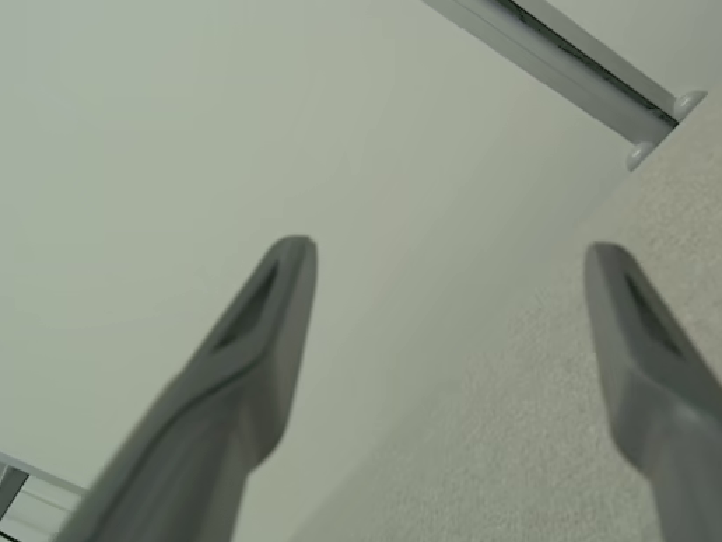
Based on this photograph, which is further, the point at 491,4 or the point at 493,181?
the point at 493,181

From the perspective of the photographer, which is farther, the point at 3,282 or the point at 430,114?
the point at 3,282

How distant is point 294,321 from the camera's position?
0.097 metres

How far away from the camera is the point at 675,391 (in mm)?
74

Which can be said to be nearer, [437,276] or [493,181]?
[493,181]

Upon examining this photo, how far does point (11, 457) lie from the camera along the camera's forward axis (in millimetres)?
1172

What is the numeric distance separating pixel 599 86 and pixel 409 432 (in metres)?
0.382

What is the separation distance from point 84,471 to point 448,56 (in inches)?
35.27

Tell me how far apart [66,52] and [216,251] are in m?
0.266

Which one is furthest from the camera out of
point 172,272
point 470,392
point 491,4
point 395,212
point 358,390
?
point 358,390

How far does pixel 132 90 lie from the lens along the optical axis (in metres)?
0.738

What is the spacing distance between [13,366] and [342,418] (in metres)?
0.469

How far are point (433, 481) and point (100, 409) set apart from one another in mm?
772

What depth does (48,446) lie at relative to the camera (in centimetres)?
114.2

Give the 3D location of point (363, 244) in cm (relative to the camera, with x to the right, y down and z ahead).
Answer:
(0.3, -3.1, 80.2)

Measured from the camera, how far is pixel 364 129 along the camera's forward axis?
0.714m

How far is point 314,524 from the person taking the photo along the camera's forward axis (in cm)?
62.4

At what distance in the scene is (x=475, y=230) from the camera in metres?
0.760

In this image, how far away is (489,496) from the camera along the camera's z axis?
343mm

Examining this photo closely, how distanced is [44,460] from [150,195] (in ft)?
1.884

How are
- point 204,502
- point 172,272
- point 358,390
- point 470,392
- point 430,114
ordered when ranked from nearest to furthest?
point 204,502
point 470,392
point 430,114
point 172,272
point 358,390

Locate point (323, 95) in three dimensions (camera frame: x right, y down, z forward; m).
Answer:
(-0.038, -0.178, 0.699)

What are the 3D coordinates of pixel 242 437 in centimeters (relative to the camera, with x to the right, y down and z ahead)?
(-1.3, 1.9, 8.3)
